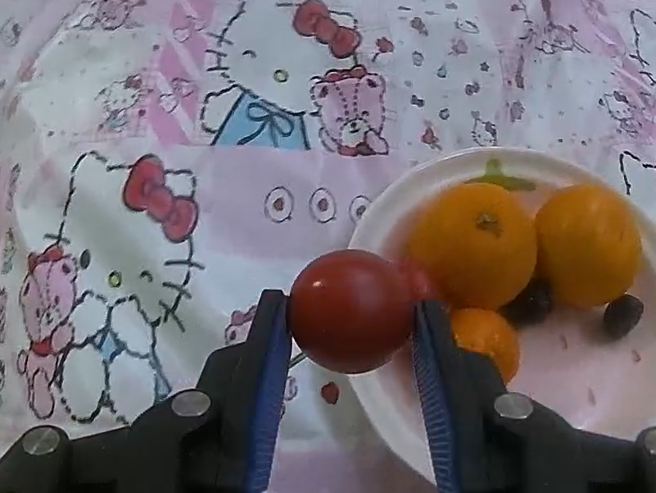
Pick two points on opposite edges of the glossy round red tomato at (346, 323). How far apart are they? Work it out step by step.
Real size ~ 2.9 cm
Edges: (335, 370), (365, 251)
Apparent size = sqrt((365 - 335)**2 + (370 - 251)**2) = 123 px
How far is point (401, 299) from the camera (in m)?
0.113
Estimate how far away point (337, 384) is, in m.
0.217
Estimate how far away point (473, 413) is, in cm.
8.0
